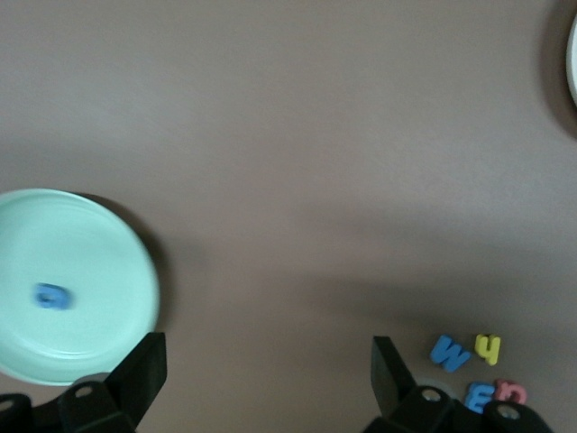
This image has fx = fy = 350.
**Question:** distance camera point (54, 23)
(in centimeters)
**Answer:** 32.6 centimeters

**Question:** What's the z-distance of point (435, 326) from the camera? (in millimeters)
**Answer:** 387 millimeters

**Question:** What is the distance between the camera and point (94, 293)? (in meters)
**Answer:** 0.359 meters

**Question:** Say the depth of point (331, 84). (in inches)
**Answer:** 13.6 inches

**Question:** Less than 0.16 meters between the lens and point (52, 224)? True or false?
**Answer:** false

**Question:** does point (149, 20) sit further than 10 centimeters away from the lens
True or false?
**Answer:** true

